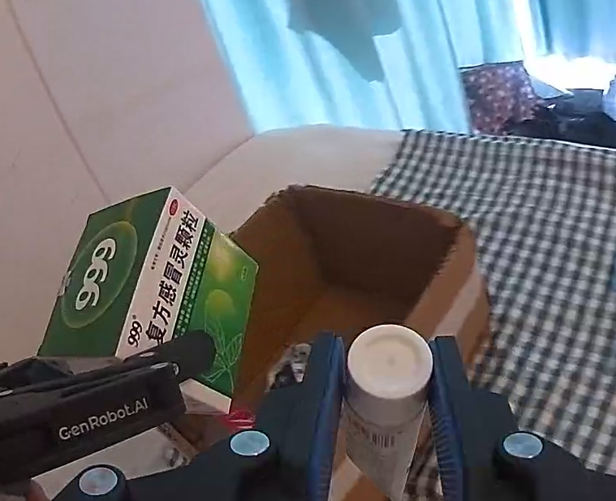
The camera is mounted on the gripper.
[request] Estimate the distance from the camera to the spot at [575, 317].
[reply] 18 inches
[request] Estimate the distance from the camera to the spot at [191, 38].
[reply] 33 inches
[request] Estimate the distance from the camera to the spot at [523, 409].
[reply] 16 inches
